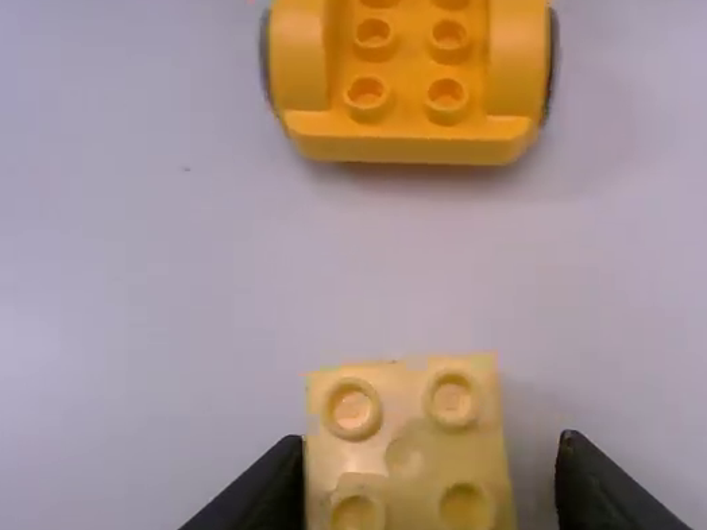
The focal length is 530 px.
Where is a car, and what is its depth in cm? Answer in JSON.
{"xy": [408, 68], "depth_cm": 11.1}
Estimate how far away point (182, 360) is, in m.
0.109
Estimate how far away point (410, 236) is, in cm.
11.9
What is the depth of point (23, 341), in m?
0.111
